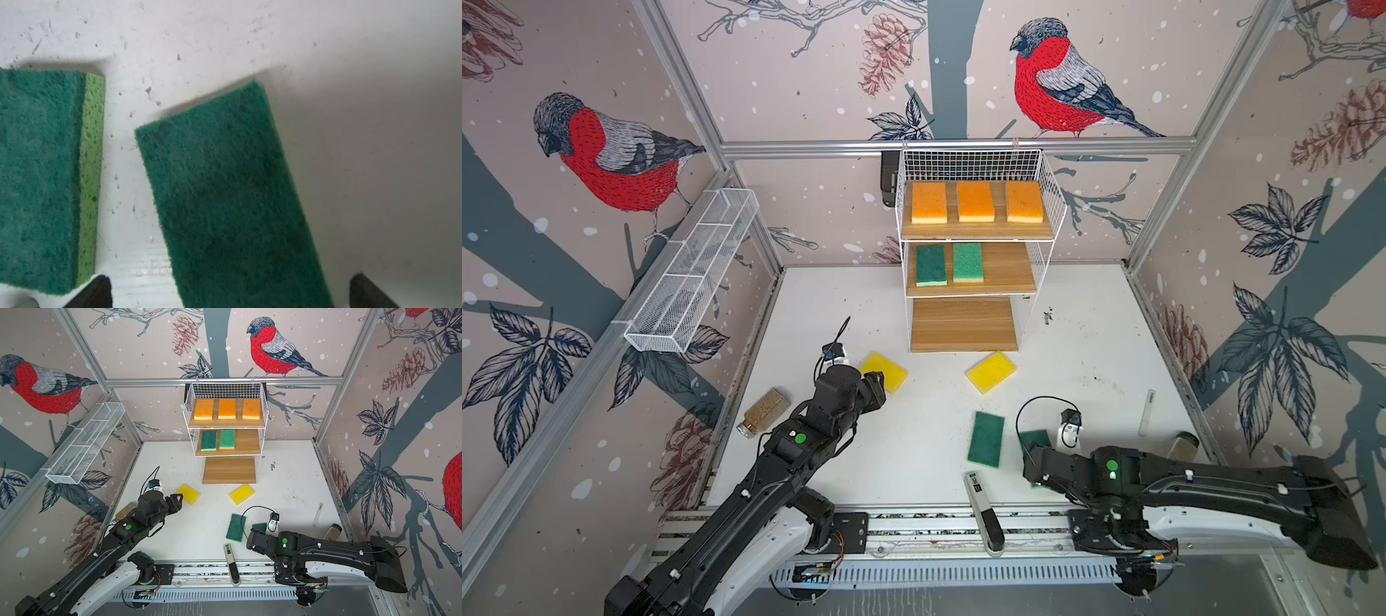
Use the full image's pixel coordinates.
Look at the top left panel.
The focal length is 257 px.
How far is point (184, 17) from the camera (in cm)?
14.5
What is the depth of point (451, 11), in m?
0.118
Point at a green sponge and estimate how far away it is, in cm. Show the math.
Position in the image: (238, 229)
Edge pixels: (169, 257), (304, 214)
Apparent size = √((304 - 169)² + (257 - 214)²) = 142 px
Actual size ≈ 6.6 cm
Depth = focal length × actual size / apparent size = 257 × 6.6 / 142 = 11.9 cm
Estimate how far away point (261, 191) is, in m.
0.115
